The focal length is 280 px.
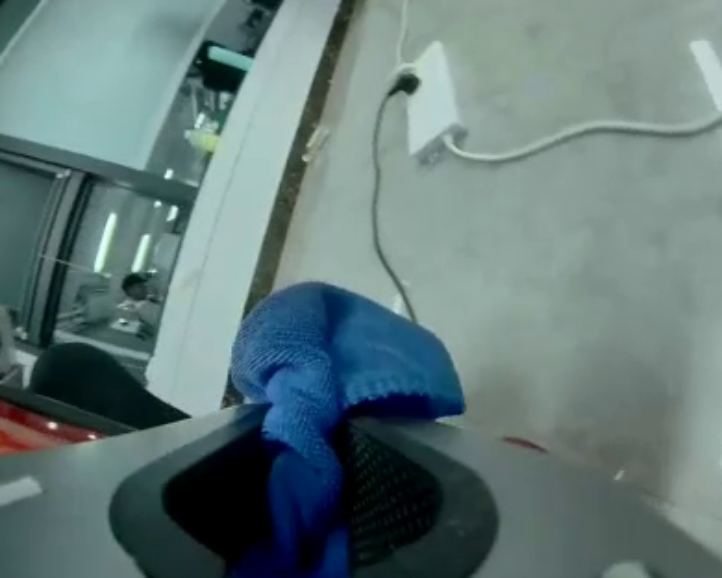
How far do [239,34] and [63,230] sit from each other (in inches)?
60.16

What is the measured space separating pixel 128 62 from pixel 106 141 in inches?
20.44

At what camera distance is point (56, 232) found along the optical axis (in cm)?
81.1

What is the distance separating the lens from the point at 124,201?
3.458 feet

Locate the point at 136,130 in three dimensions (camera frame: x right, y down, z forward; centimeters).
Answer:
(-114.0, -82.5, 102.9)

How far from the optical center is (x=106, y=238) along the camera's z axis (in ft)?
3.375

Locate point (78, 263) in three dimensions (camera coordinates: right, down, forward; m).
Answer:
(-1.377, -0.106, 0.958)

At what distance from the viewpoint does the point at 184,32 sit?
3.475 ft

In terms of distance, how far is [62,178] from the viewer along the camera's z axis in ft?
2.609

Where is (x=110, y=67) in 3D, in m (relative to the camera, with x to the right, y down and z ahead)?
(-1.338, -1.233, 0.890)

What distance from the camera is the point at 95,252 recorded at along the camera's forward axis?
1.005 m

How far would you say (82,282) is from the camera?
978 mm

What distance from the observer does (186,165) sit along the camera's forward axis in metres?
1.171

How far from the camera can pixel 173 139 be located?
1.125m
